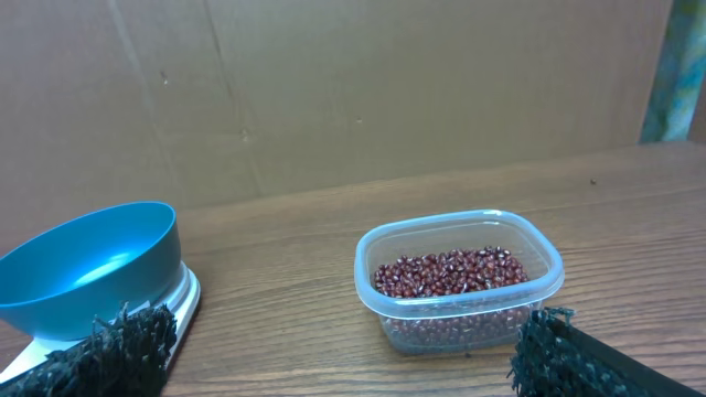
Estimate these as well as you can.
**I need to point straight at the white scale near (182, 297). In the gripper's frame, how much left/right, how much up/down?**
The gripper should go 17.5 centimeters to the left and 17.7 centimeters down.

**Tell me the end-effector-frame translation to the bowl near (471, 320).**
The hand-frame displacement from the fingertips to the bowl near (471, 320) is 8.9 centimeters to the right, 12.1 centimeters down and 13.0 centimeters forward.

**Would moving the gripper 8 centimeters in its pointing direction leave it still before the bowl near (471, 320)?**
yep

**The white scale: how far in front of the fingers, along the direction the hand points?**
Roughly 22.0 centimeters.

